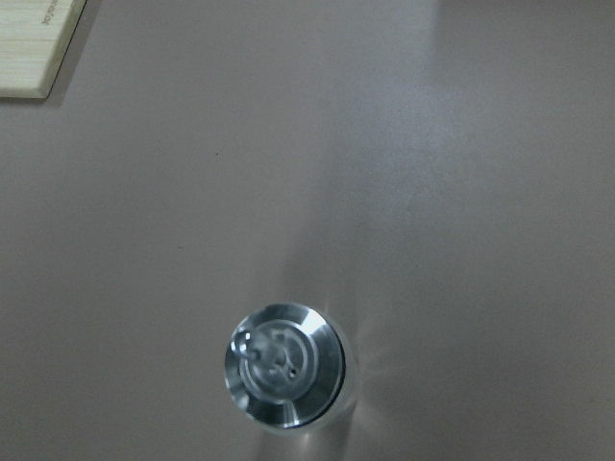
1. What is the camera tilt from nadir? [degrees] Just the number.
21
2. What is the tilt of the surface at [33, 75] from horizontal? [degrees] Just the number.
1
